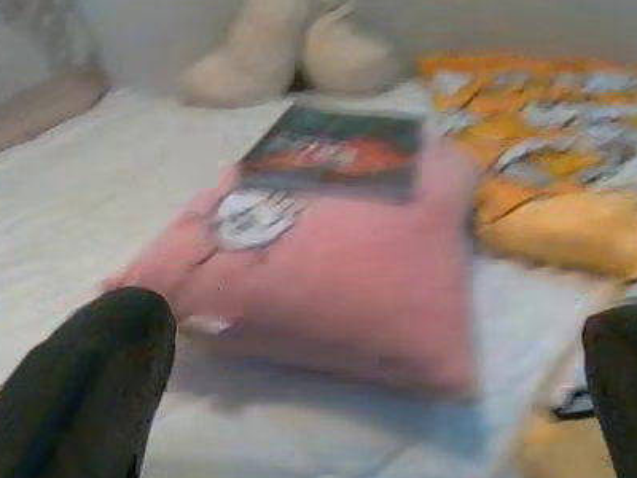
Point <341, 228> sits 18.6 inches from the camera.
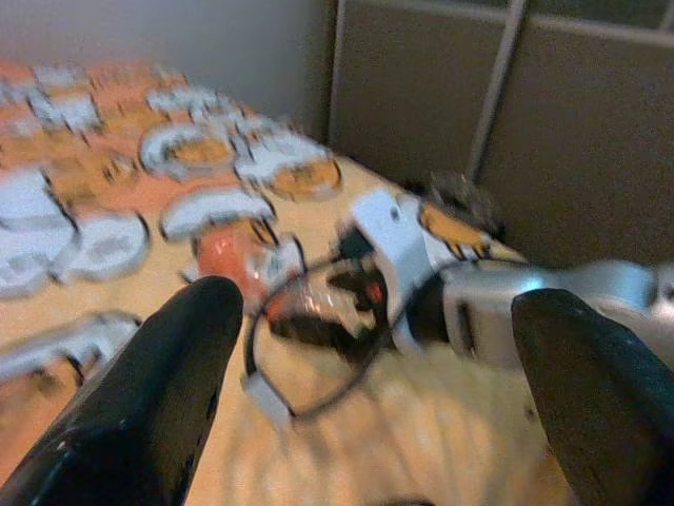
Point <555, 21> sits 38.5 inches from the camera.
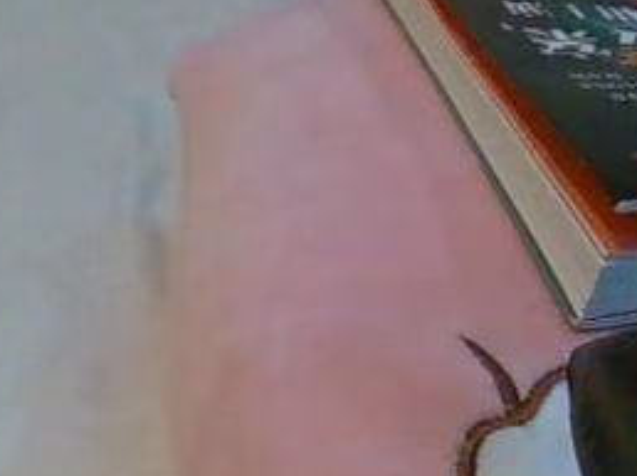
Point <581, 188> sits 6.8 inches from the camera.
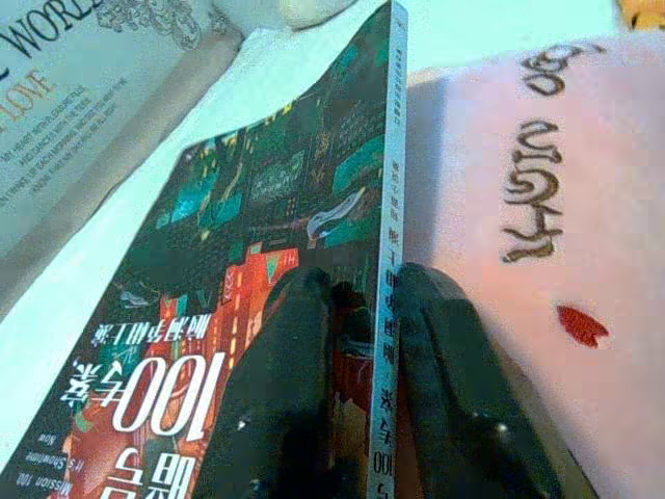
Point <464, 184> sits 5.5 inches from the camera.
